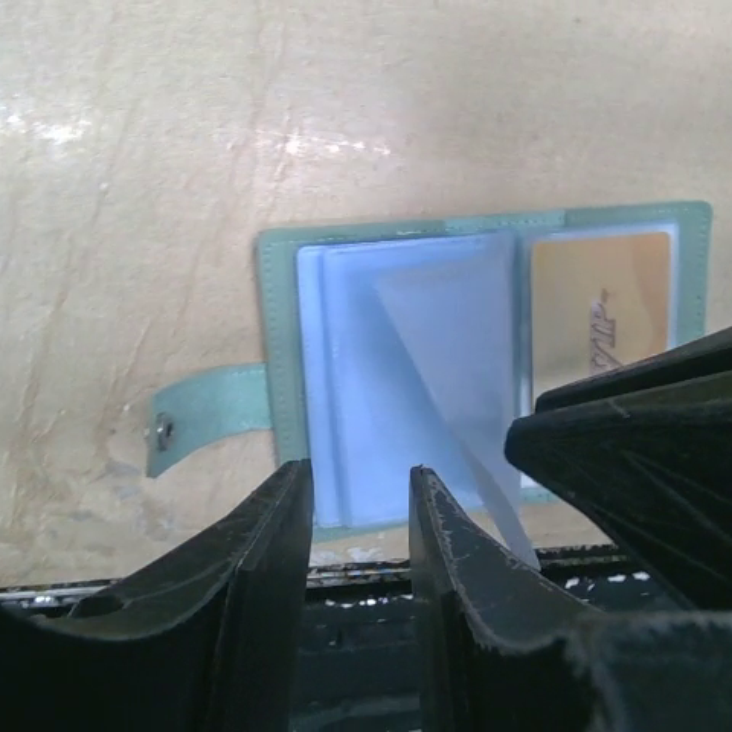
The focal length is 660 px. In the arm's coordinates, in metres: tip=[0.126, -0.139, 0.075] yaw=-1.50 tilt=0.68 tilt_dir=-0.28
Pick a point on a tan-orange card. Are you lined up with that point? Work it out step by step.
Tan-orange card: at (601, 275)
Spot straight below the gripper: (311, 407)
Offset right in the image ≈ 0.101 m
Offset up in the image ≈ 0.041 m
Image right, in the arm's axes = (cos(yaw), sin(yaw)) = (cos(-1.50), sin(-1.50)) = (0.071, -0.997)
Image up, in the arm's axes = (-sin(yaw), cos(yaw)) = (0.997, 0.071)
Move = offset right * image right + offset up * image up = 0.101 * (0.071, -0.997) + 0.041 * (0.997, 0.071) = (0.048, -0.098) m
New position = tip + move = (0.126, -0.139) + (0.048, -0.098) = (0.174, -0.237) m
Length of the move = sqrt(0.048^2 + (-0.098)^2) = 0.109 m
Lined up (within 0.02 m)? 0.109 >= 0.02, so no
